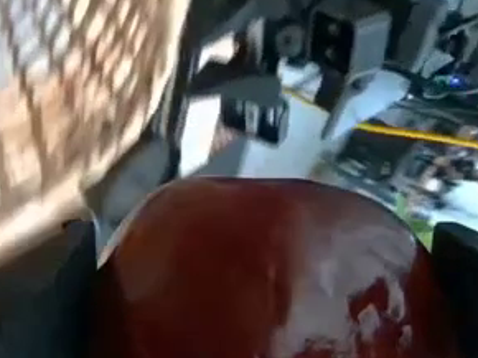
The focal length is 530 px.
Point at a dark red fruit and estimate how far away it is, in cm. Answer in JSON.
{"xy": [267, 312], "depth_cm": 8.2}
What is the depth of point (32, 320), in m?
0.076
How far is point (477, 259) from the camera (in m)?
0.090
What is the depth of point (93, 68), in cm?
33.6
